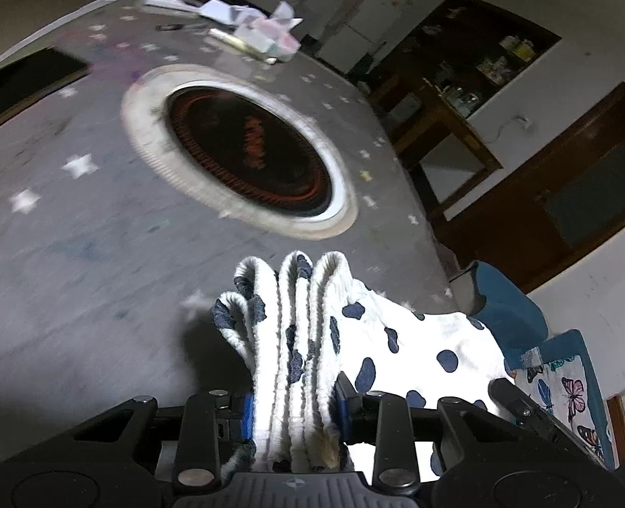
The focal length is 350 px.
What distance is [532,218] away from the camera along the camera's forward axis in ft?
7.096

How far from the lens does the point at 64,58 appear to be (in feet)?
0.867

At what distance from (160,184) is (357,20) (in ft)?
14.542

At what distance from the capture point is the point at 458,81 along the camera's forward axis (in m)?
3.057

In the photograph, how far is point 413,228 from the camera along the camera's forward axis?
550 millimetres

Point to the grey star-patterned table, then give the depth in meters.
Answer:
[40, 257], 0.166 meters

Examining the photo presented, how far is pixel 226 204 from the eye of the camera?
30.5 centimetres

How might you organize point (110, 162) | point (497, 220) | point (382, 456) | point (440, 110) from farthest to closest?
point (497, 220), point (440, 110), point (110, 162), point (382, 456)

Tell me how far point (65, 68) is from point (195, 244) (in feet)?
0.856

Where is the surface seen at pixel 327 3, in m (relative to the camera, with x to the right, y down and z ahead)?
(0.227, -3.278, 3.610)

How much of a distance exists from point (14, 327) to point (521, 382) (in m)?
1.648

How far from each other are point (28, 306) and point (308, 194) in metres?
0.319

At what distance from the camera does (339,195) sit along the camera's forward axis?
1.487 feet

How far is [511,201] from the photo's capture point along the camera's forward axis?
2.271 meters

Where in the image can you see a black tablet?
(16, 89)

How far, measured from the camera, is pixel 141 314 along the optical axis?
0.633 ft

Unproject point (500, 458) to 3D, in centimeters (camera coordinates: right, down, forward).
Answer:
(4.3, 4.3, 5.8)

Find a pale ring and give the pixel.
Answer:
(244,150)

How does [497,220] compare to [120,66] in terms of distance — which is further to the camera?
[497,220]

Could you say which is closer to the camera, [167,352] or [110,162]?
[167,352]
